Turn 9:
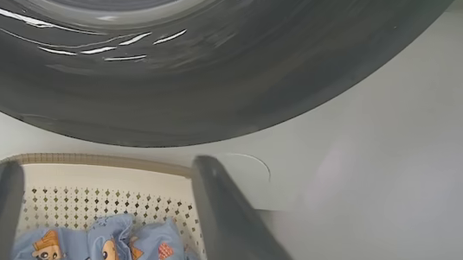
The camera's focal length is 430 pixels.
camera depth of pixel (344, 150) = 0.772 metres
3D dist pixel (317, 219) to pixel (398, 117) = 0.317 metres
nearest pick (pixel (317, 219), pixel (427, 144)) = Pixel (317, 219)
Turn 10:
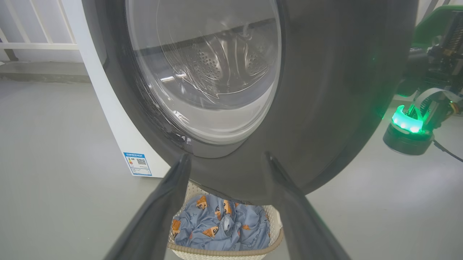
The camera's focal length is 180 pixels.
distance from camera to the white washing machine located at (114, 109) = 0.448 metres
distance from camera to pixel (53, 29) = 0.974 metres
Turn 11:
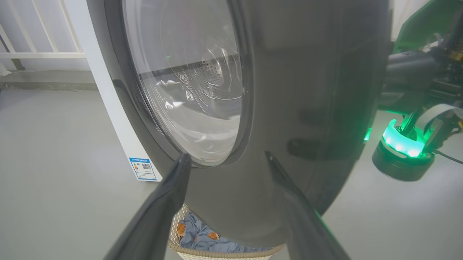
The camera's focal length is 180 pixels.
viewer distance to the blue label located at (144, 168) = 0.591 metres
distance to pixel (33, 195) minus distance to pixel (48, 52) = -0.481 metres
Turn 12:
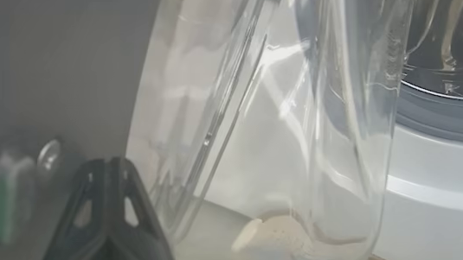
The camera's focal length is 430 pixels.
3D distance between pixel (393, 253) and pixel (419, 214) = 0.073 metres
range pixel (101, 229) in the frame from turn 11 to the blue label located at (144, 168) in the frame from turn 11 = 0.203 metres
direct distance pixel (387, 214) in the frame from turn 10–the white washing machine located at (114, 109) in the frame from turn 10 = 0.870 metres
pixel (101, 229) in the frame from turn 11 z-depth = 0.508 metres
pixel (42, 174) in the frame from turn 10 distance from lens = 0.619 metres
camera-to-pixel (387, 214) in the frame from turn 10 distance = 0.557 metres
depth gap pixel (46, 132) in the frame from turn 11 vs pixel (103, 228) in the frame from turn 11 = 0.333 metres
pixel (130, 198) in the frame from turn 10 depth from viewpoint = 0.570 metres
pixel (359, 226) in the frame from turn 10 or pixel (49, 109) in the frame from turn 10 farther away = Pixel (49, 109) in the frame from turn 10
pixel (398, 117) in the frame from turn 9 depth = 0.872 metres
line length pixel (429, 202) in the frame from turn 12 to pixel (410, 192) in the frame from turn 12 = 0.021 metres
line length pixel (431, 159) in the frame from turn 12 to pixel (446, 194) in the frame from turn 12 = 0.044 metres
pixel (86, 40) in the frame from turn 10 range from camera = 0.343 metres
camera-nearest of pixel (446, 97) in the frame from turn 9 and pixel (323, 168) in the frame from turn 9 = Pixel (323, 168) in the frame from turn 9
